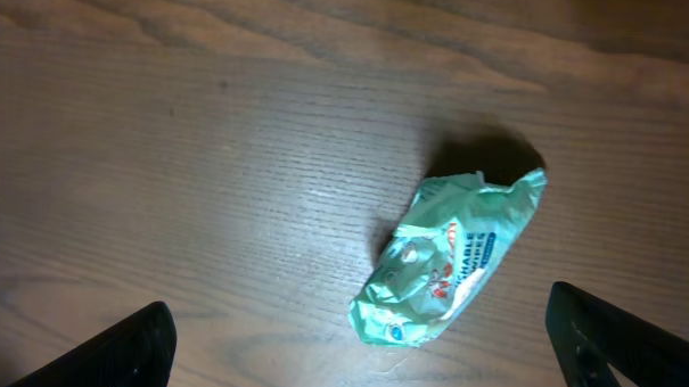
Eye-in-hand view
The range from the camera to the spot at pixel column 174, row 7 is 18.9 centimetres.
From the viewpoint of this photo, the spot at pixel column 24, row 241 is 28.2 centimetres away.
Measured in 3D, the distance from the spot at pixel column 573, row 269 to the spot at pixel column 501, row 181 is 6.7 centimetres.
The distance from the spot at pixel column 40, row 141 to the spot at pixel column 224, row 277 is 14.9 centimetres.
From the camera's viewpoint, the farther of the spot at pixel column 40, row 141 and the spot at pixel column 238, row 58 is the spot at pixel column 40, row 141.
